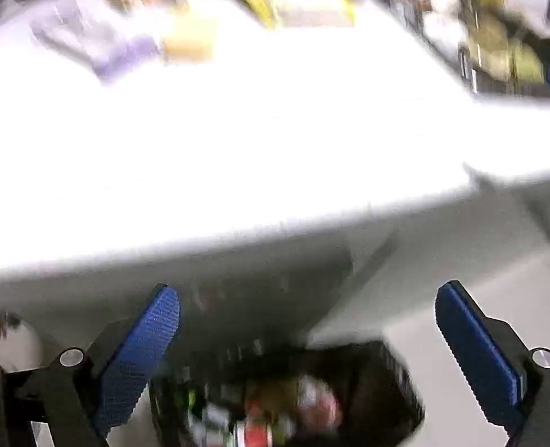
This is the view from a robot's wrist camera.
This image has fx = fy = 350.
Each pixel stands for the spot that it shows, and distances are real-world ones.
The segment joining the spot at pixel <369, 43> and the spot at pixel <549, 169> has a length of twenty-three centimetres.
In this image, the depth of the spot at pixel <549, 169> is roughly twenty-six centimetres.
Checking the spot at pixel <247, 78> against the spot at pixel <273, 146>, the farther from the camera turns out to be the spot at pixel <247, 78>.
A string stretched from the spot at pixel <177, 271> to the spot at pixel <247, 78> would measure fifteen centimetres.
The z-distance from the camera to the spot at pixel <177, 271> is eighteen centimetres.
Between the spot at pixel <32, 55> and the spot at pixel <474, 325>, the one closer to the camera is the spot at pixel <474, 325>.
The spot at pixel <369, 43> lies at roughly thirty-one centimetres from the camera.
